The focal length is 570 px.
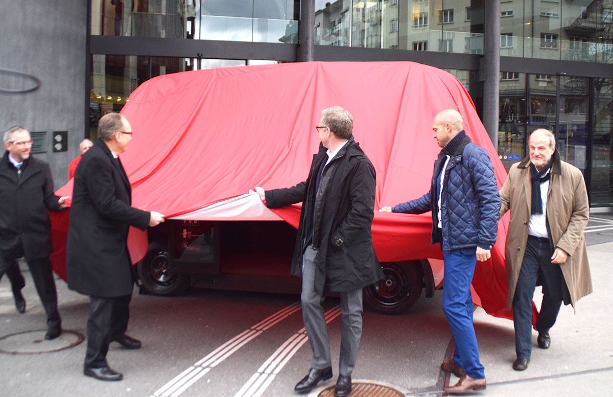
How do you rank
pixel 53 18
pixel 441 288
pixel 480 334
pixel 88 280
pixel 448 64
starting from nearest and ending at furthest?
pixel 88 280 < pixel 480 334 < pixel 441 288 < pixel 53 18 < pixel 448 64

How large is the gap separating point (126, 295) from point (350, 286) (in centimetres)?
192

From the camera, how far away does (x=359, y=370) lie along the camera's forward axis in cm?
471

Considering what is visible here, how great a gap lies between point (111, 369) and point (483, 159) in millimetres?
3265

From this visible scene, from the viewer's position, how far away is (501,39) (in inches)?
572

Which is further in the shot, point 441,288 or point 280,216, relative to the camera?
point 441,288

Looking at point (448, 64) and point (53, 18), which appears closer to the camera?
point (53, 18)

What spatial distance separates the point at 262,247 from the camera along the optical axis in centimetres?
748

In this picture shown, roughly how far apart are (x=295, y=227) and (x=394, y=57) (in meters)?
9.77

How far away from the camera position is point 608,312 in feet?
21.0

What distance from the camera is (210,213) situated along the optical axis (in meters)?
4.88

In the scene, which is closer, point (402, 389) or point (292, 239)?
point (402, 389)

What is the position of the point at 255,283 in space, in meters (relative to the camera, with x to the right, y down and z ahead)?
(-0.59, 0.99, 6.65)

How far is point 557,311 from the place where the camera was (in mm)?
4980

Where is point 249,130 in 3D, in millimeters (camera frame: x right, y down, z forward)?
(-583, -689, 5801)

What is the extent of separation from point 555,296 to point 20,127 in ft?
16.9

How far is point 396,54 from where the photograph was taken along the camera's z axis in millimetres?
13633

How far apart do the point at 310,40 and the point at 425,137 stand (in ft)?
25.4

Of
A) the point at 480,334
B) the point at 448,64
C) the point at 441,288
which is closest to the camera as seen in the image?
the point at 480,334

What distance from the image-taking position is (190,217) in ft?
16.0

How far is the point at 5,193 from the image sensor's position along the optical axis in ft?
17.6

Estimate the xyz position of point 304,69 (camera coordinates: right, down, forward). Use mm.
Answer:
(-25, -1406, 6223)

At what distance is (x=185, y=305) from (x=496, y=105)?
1027 cm
